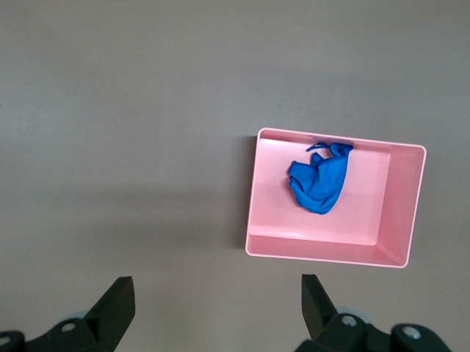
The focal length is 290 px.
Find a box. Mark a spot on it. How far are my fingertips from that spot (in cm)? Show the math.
Where the fingertips would meet: pixel (218, 280), depth ≈ 16.4 cm
Box: pixel (366, 230), depth ≈ 64.6 cm
Forward = object depth - fingertip depth = 64.6 - 16.4 = 48.2 cm
Right of the fingertips ≈ 30.6 cm
Down from the fingertips ≈ 6.3 cm
Total distance = √(forward² + right² + down²) = √(48.2² + 30.6² + 6.3²) = 57.4 cm
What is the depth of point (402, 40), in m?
0.60
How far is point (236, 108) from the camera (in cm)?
60.7
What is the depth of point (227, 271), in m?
0.65
